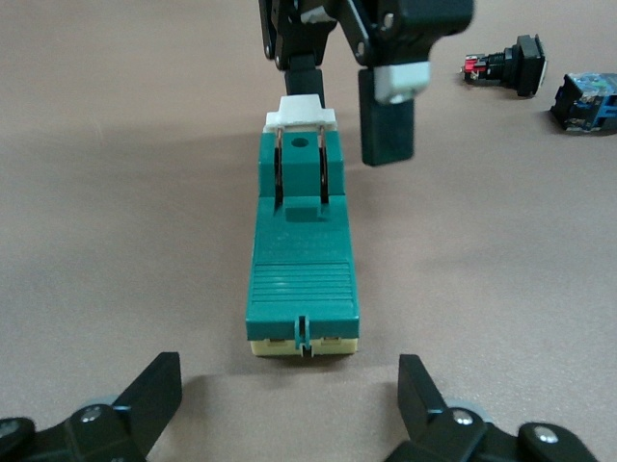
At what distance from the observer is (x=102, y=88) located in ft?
1.108

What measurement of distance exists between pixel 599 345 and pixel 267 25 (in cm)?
23.4

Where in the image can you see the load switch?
(301, 261)

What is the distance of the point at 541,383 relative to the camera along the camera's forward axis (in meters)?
0.147

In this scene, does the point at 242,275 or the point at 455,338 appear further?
the point at 242,275

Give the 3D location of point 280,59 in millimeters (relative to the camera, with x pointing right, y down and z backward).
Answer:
(-18, -104, -219)

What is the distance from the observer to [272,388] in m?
0.148

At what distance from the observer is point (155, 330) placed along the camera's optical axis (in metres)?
0.167

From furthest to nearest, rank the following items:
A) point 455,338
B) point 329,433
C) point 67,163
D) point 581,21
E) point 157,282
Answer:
point 581,21, point 67,163, point 157,282, point 455,338, point 329,433

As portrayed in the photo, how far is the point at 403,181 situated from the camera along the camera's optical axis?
237 mm

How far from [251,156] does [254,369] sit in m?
0.154

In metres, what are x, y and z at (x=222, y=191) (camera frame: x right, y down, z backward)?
(-0.056, -0.028, -0.233)

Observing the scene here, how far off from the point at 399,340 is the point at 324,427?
0.048 metres

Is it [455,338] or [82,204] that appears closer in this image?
[455,338]

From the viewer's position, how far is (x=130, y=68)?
368 millimetres

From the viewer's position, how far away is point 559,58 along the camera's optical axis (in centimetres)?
36.6

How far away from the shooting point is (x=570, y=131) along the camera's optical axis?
0.274 m

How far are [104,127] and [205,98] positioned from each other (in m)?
0.084
